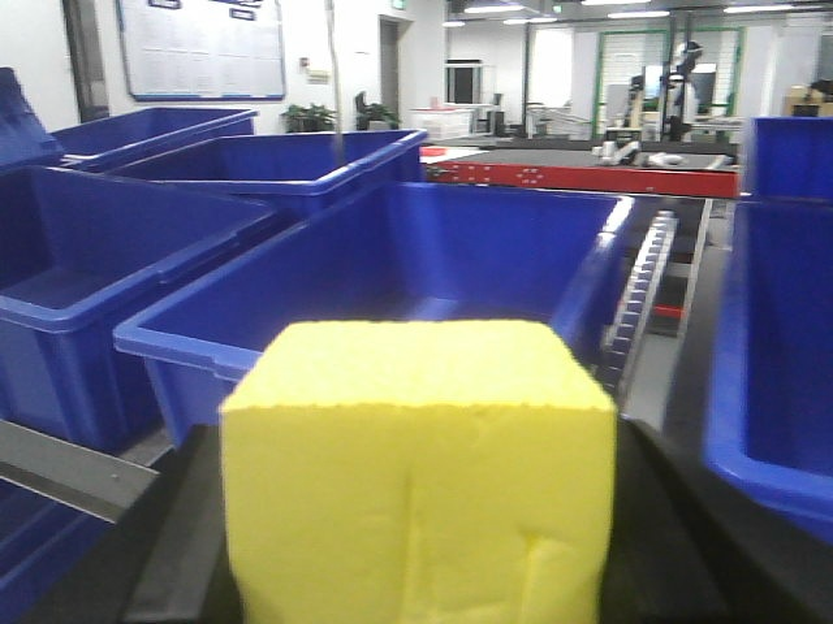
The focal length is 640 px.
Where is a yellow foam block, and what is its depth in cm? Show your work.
Location: (417, 443)
Edges: (221, 471), (614, 471)
Apparent size = 614 - 221 = 393 px
Actual size ~ 5.0 cm
Depth = focal length * actual size / apparent size = 640 * 5.0 / 393 = 8.1 cm
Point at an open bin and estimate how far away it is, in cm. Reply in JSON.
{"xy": [443, 254], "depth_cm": 97.5}
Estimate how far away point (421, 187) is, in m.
0.910
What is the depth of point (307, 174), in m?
1.267
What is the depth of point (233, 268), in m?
0.643
